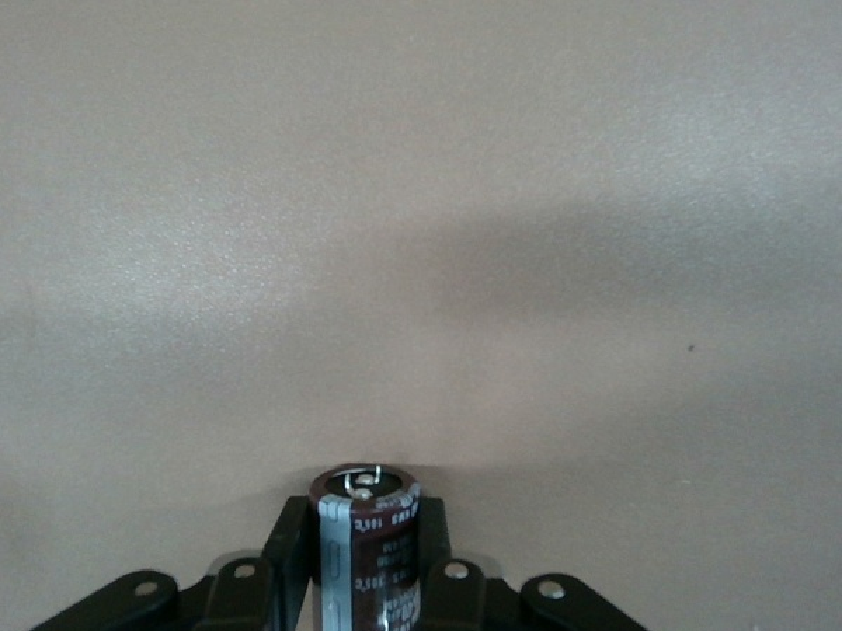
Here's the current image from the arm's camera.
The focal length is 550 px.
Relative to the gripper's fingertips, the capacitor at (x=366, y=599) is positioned 0.3 cm right, 0.2 cm down and 2.5 cm back.
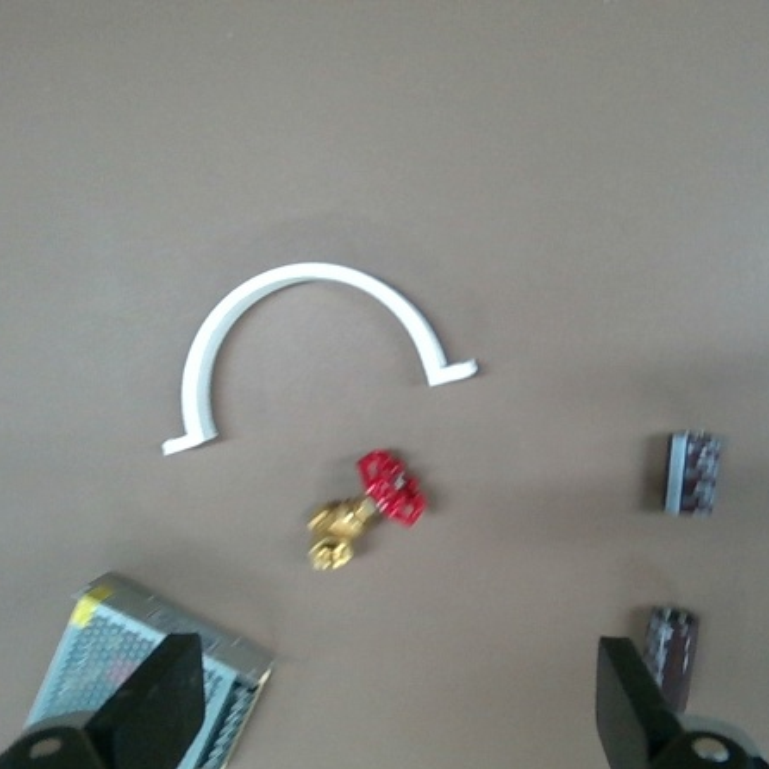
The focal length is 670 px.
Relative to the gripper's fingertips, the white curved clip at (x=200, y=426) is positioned 14.2 cm left, 3.6 cm up and 26.0 cm forward.
